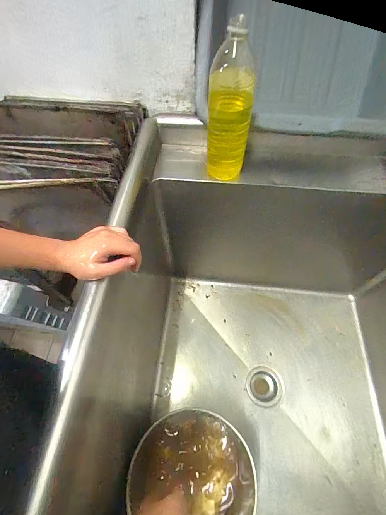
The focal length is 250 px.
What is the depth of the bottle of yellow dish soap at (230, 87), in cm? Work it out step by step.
Opposite edges: (237, 14), (226, 181)
Actual span ~ 31.0 cm
Apparent span = sqrt((237 - 226)**2 + (181 - 14)**2) = 167 px
Depth = focal length * actual span / apparent span = 250 * 31.0 / 167 = 46.4 cm
